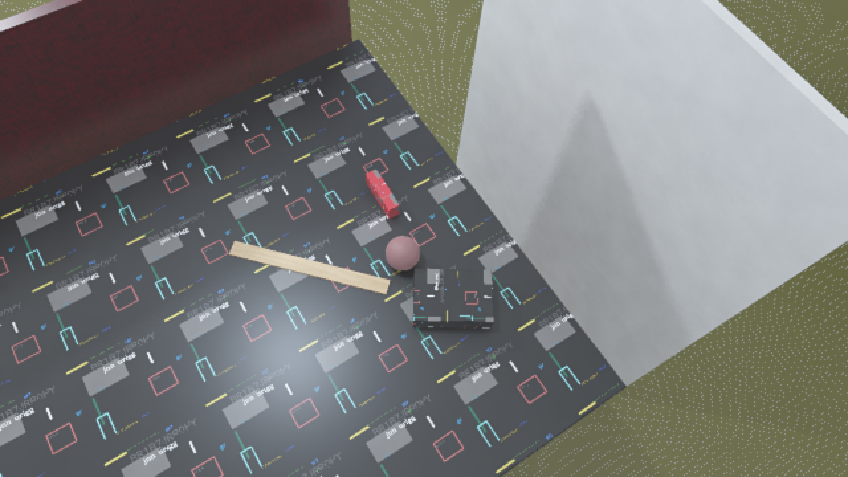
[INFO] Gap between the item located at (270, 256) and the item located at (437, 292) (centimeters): 4 cm
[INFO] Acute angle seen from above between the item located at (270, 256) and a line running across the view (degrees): 14 deg
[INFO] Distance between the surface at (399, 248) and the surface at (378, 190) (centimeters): 13 cm
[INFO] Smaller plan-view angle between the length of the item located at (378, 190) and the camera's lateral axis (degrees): 59 deg
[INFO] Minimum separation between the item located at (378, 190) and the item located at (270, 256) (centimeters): 11 cm
